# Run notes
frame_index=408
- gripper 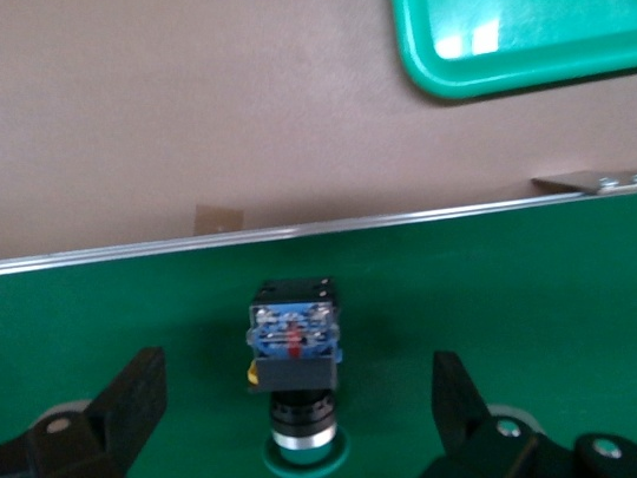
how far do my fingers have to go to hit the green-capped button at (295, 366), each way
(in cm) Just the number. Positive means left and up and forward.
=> +0.3, -0.4, +0.4
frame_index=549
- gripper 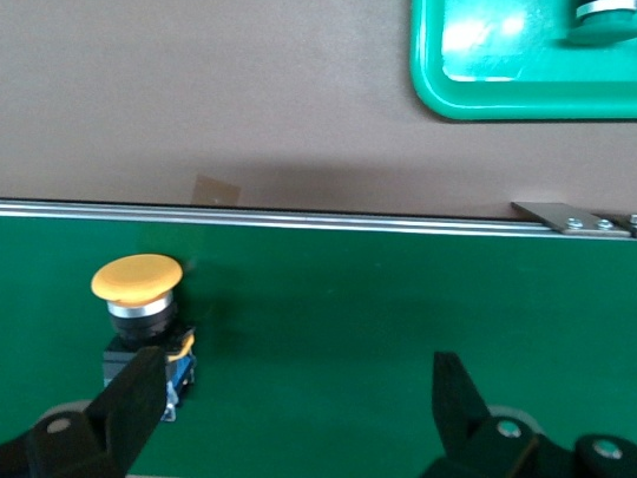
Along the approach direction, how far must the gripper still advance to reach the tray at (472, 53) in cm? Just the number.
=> 12.1
